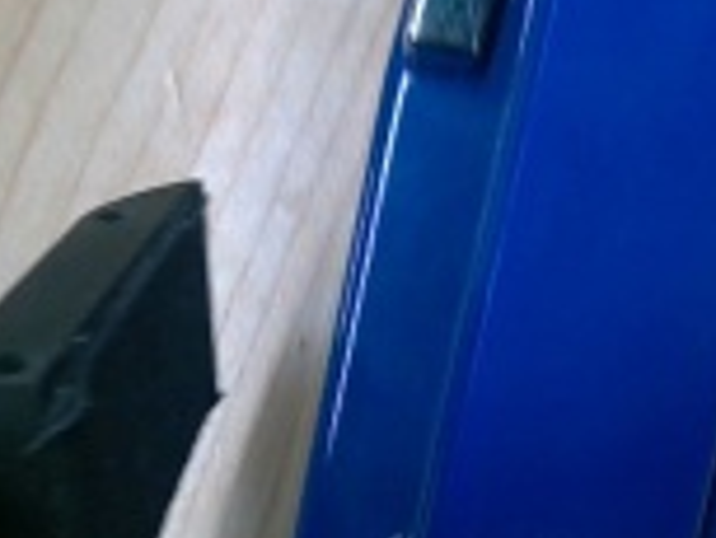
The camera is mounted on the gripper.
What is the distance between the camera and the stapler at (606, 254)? 0.089 m
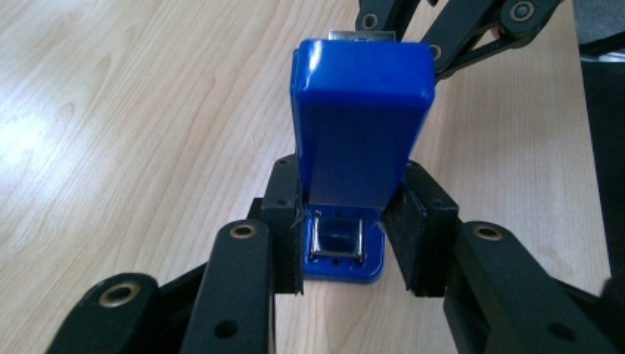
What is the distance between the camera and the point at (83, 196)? 0.192 m
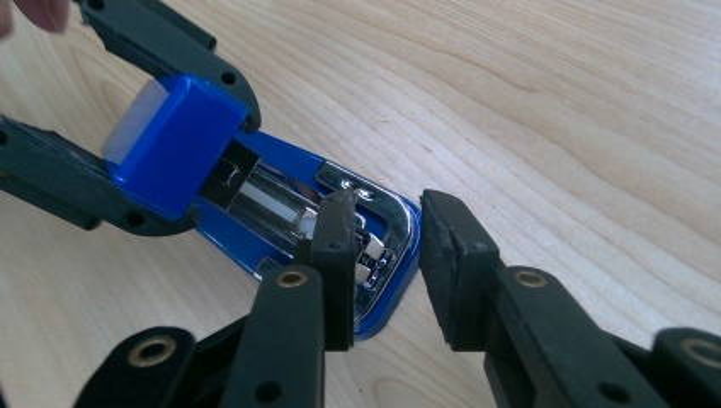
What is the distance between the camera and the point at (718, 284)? 0.116 m
